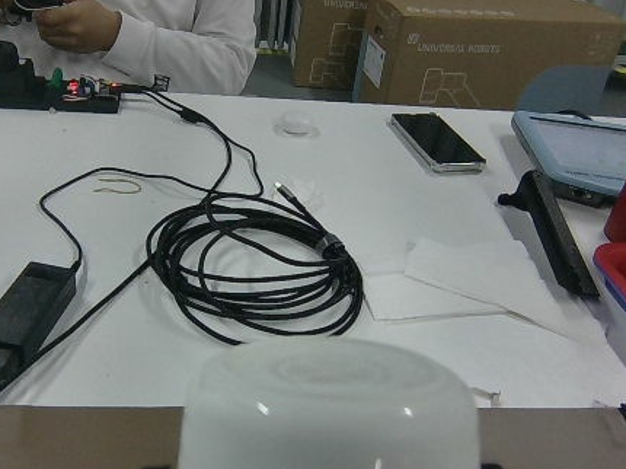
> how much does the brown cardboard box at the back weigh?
can't tell from the photo
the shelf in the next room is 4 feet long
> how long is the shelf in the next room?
4 feet
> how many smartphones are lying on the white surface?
one
> Now determine: the spot seen at (326, 466) or point (475, 380), which is farther from the camera? Return JSON.
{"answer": "point (475, 380)"}
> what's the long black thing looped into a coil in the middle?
a cable
